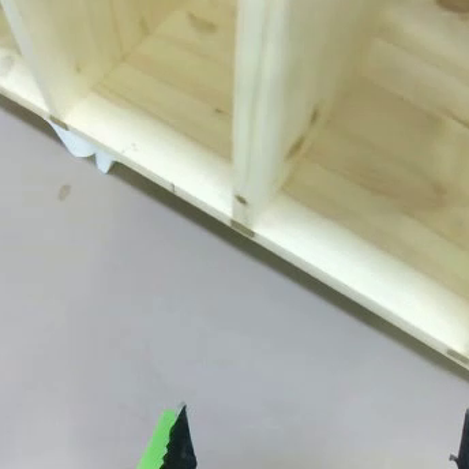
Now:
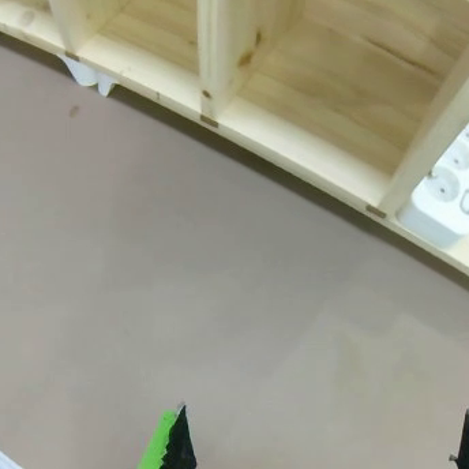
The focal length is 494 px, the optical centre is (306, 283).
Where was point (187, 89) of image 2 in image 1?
[213, 181]
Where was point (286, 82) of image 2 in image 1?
[346, 173]
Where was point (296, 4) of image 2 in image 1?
[360, 64]
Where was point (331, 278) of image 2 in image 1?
[394, 429]
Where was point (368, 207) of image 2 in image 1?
[450, 351]
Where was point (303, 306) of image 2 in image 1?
[359, 466]
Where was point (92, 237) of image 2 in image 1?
[89, 371]
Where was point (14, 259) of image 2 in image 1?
out of view
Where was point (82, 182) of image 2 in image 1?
[75, 292]
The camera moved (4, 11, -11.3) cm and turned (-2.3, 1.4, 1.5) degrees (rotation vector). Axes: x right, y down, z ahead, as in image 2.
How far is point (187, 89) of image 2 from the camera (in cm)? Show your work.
In image 1: (213, 181)
Lens distortion: too large to triangulate
Depth by eye ≈ 47.3 cm
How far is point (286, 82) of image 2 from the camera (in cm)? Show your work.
In image 1: (346, 173)
Lens distortion: too large to triangulate
Depth by eye ≈ 49.1 cm
